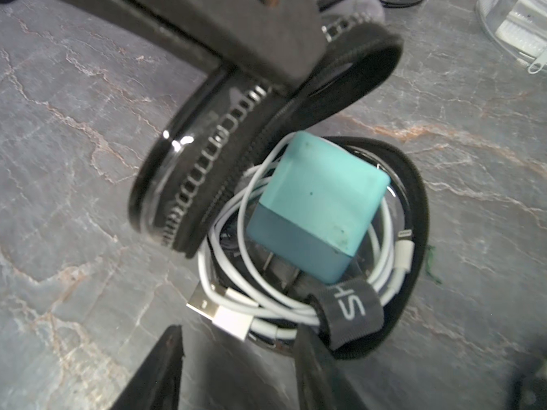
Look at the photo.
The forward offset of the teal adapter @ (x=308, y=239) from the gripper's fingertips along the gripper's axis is 1.2 cm.
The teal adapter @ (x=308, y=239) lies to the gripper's right.
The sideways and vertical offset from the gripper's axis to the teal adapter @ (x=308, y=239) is 2.4 cm right and 3.3 cm up.
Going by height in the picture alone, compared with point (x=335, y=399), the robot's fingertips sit higher.
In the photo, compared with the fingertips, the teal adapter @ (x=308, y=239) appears higher.
